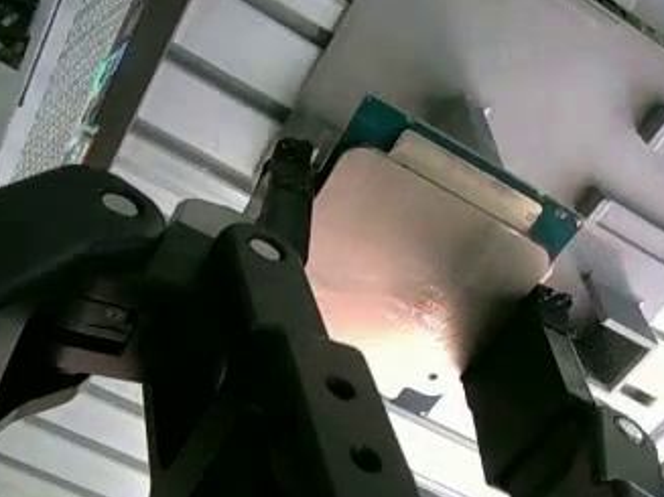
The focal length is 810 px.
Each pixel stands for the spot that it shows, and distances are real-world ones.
Judging from the image, how far is the point at column 346, row 29 from the point at column 254, row 291?
Close to 28.0 centimeters.

How far away from the viewer does the point at column 431, row 285 sit?
About 14.3 centimeters from the camera.

Relative to the point at column 403, row 201, how far back does the point at column 153, row 183 sit?
Approximately 26.5 centimeters.

